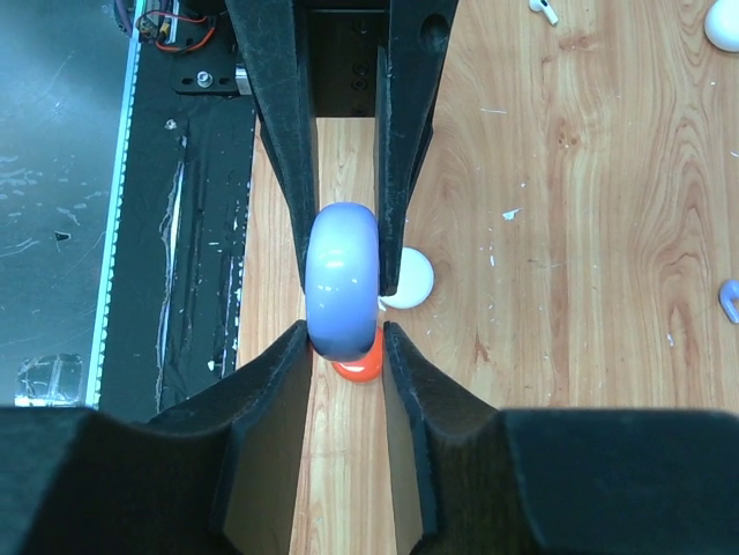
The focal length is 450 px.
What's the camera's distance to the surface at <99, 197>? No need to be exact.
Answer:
I'd say 41 cm.
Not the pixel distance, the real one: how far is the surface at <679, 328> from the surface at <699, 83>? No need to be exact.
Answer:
I'd say 21 cm.
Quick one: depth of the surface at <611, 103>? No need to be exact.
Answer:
About 38 cm.
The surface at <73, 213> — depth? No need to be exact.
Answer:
The depth is 41 cm.
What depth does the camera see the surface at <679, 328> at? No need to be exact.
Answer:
Somewhere near 35 cm.
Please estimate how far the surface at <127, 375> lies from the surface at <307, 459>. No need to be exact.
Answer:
The distance is about 17 cm.
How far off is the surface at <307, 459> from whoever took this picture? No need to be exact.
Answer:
Approximately 36 cm.
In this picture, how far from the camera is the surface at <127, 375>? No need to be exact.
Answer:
Approximately 38 cm.
